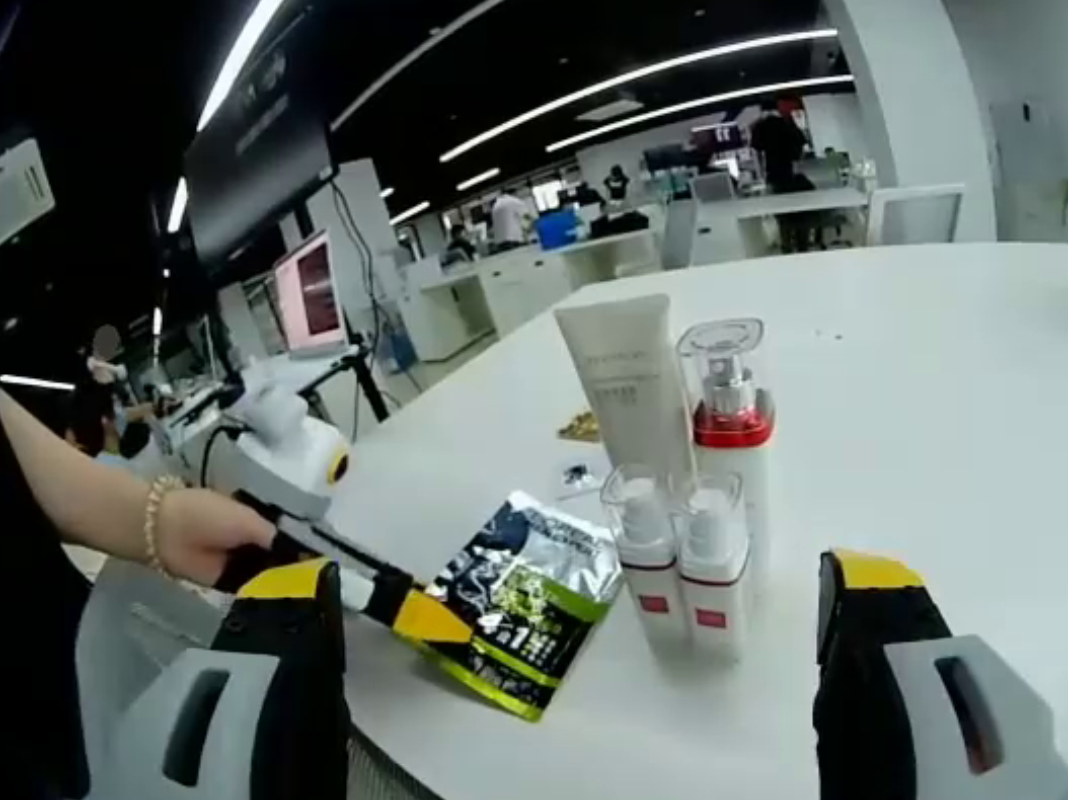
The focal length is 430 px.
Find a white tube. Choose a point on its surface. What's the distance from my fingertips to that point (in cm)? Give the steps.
Where the fingertips would meet: at (613, 550), depth ≈ 12.8 cm
White tube: at (617, 339), depth ≈ 20.6 cm
Ahead = object depth - fingertip depth = 20.6 - 12.8 = 7.8 cm
Right of the fingertips ≈ 0.7 cm
Down from the fingertips ≈ -7.3 cm
Distance = √(ahead² + right² + down²) = √(7.8² + 0.7² + (-7.3)²) = 10.7 cm
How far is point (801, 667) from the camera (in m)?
0.168
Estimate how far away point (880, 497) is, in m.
0.252
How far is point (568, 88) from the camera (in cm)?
409.1
